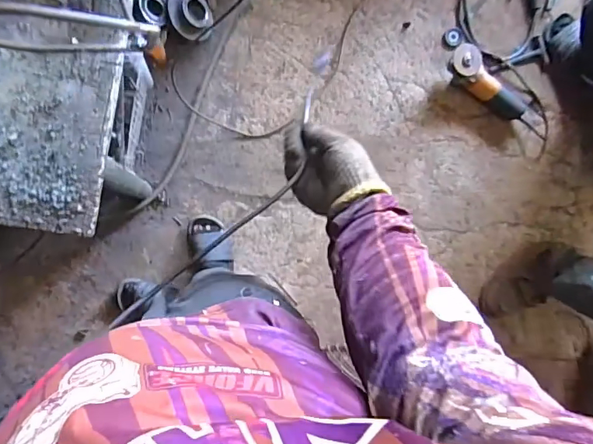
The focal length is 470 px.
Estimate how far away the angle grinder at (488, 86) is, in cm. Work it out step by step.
Edge pixels: (455, 48), (520, 119)
Actual size ≈ 27.5 cm
Apparent size = √((520 - 455)² + (119 - 48)²) = 96 px
Depth = focal length × actual size / apparent size = 470 × 27.5 / 96 = 134.6 cm
